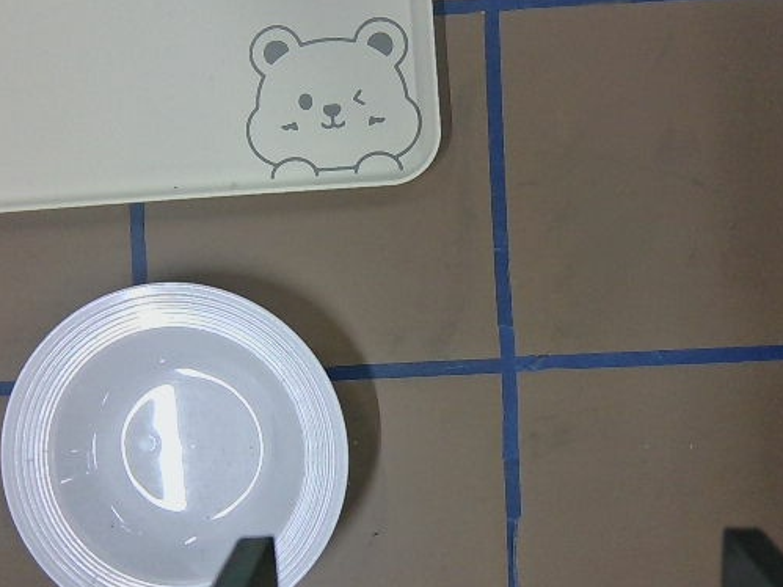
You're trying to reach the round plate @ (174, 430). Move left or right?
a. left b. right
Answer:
a.
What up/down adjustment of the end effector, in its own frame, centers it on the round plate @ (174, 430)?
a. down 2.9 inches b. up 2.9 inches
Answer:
a.
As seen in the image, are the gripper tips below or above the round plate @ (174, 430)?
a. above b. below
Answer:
b.
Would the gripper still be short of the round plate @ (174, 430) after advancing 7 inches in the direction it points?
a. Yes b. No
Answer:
a.
